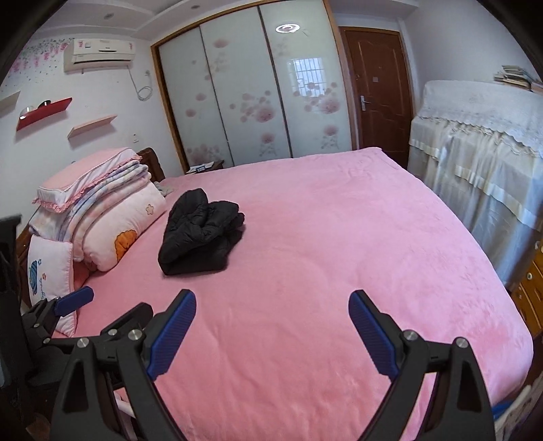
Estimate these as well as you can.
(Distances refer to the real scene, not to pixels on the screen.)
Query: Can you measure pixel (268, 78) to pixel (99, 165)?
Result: 1847 mm
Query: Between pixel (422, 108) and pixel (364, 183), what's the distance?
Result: 1379 mm
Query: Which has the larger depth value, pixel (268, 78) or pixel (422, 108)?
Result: pixel (268, 78)
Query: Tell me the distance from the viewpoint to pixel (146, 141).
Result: 1798 mm
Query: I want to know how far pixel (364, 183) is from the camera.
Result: 938 mm
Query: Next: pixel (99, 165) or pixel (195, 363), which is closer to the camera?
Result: pixel (195, 363)
